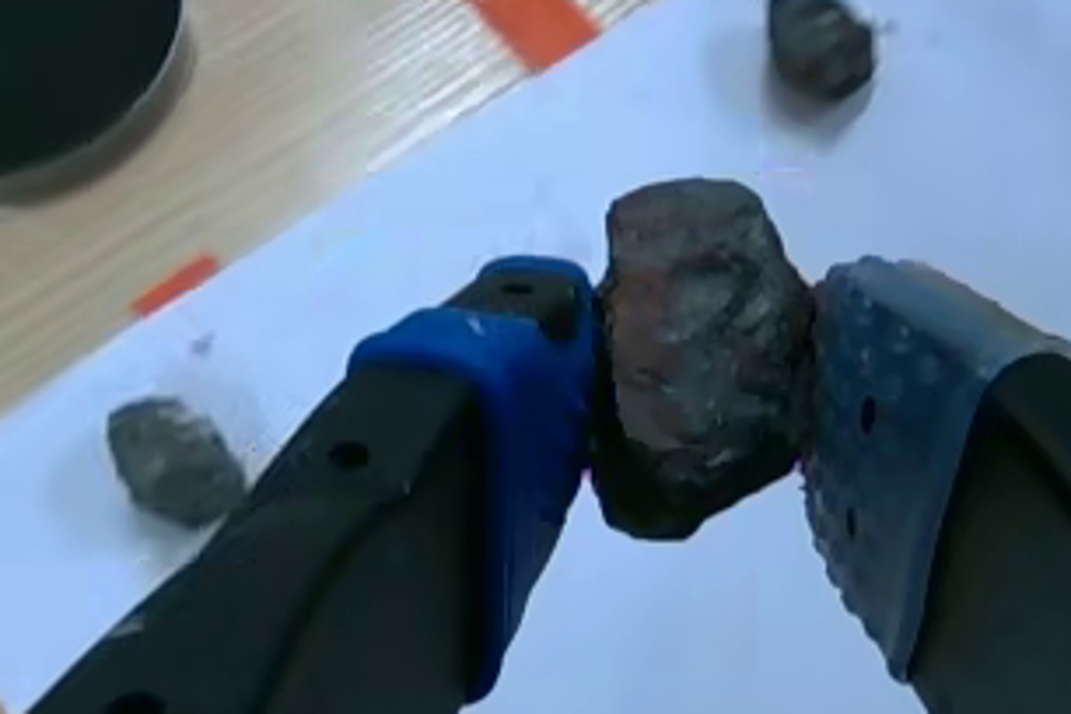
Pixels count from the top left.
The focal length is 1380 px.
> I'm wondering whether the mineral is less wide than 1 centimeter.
No
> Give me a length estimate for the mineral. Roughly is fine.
4 centimeters
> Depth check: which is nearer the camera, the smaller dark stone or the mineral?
The mineral
